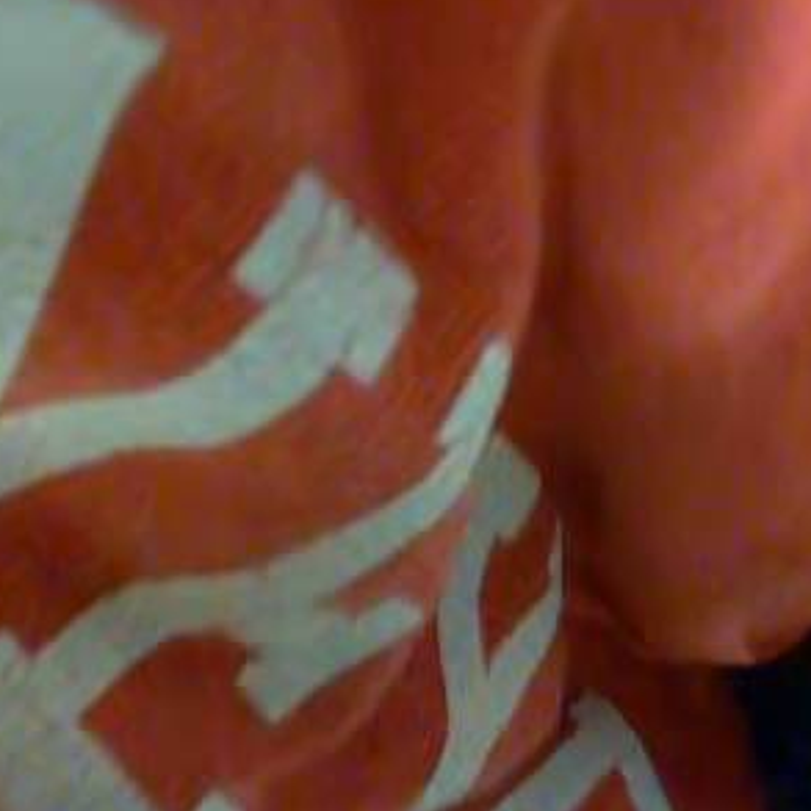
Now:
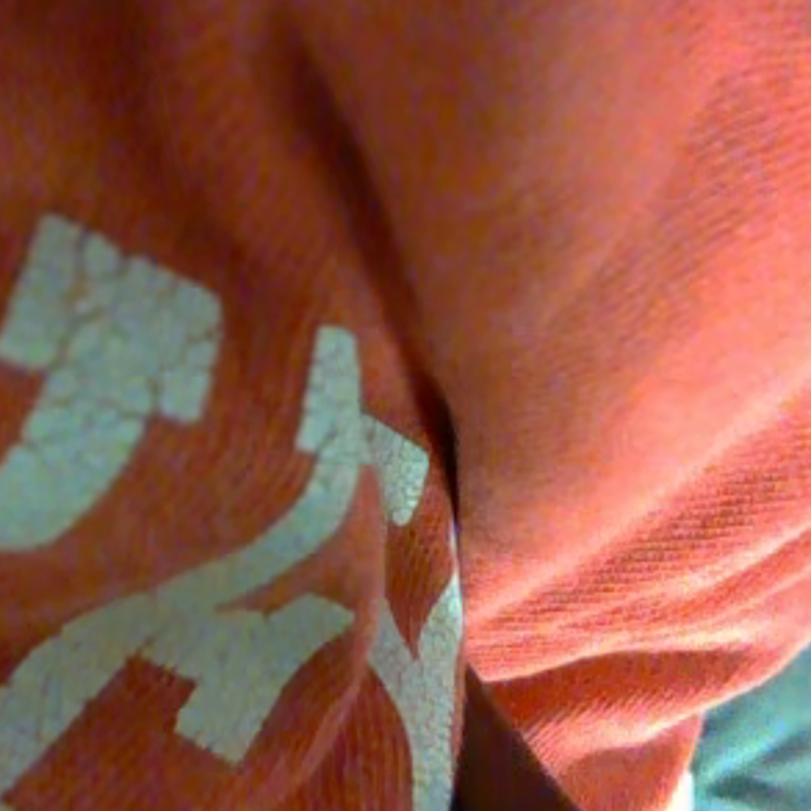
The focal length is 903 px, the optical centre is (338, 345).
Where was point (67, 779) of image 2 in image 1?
moved
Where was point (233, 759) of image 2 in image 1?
moved
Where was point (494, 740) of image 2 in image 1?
on the gripper
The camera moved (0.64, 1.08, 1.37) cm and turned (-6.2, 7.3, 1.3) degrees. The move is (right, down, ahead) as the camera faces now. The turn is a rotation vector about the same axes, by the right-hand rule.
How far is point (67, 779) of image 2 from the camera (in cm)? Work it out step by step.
Same point in image 1: it moved, so can't triangulate
Depth ≈ 5.9 cm
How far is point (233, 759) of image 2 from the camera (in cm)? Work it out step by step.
Same point in image 1: it moved, so can't triangulate
Depth ≈ 6.2 cm
